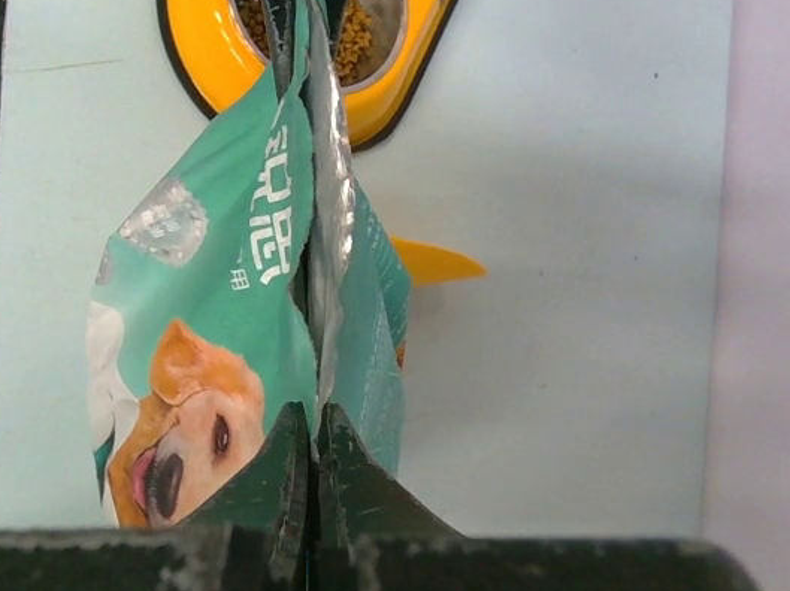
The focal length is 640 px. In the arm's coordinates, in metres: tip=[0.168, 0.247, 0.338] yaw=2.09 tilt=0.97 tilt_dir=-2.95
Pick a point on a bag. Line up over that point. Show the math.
Bag: at (217, 320)
Where the gripper would land: (249, 396)
Offset right in the image ≈ -0.006 m
Offset up in the image ≈ 0.023 m
Image right, in the arm's axes = (cos(yaw), sin(yaw)) = (cos(2.09), sin(2.09)) = (-0.496, 0.868)
Image up, in the arm's axes = (-sin(yaw), cos(yaw)) = (-0.868, -0.496)
Move = offset right × image right + offset up × image up = -0.006 × (-0.496, 0.868) + 0.023 × (-0.868, -0.496) = (-0.017, -0.017) m
Goal = tip + move = (0.168, 0.247) + (-0.017, -0.017) = (0.151, 0.230) m
Length of the move = √((-0.017)² + (-0.017)²) = 0.024 m
Lined up before the move (within 0.02 m)? 0.024 ≥ 0.02, so no
